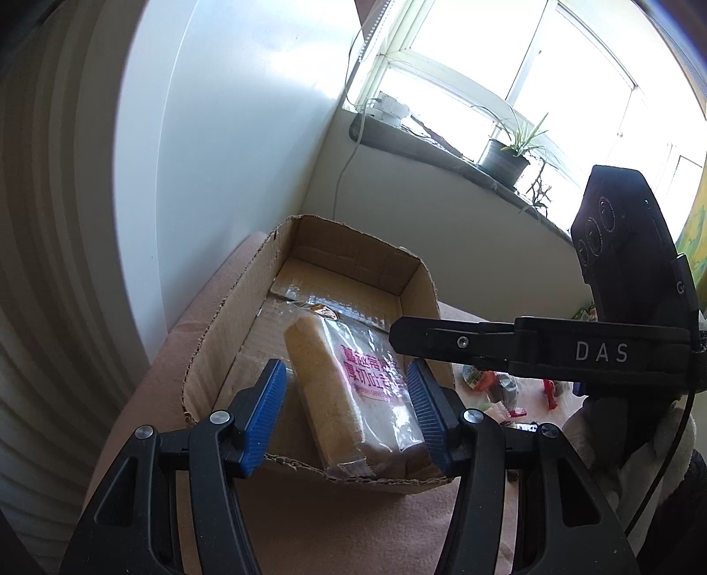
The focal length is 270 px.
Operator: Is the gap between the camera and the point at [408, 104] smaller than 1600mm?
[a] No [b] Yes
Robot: [b] Yes
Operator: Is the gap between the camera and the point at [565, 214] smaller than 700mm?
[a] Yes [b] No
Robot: [b] No
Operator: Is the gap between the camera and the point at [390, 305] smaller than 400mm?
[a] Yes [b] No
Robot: [a] Yes
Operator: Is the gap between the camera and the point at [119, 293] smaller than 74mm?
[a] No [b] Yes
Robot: [a] No
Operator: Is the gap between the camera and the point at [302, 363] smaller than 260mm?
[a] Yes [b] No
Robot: [a] Yes
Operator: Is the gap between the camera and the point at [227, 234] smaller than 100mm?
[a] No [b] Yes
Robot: [a] No
